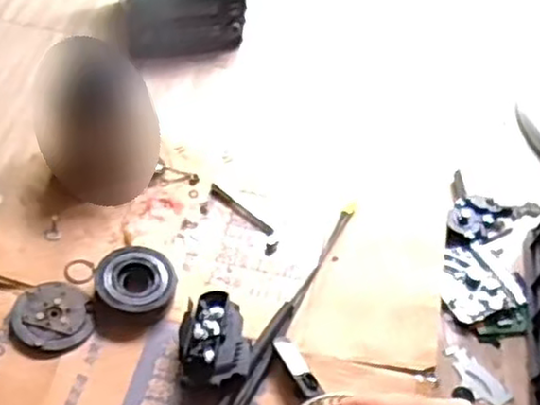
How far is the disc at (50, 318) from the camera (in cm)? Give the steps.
Edge pixels: (8, 318), (93, 318)
Physical size ~ 11.0 cm
Size in pixels = 93 - 8 = 85 px
Focal length ~ 720 px
Depth = focal length * physical size / size in pixels = 720 * 11.0 / 85 = 93.2 cm
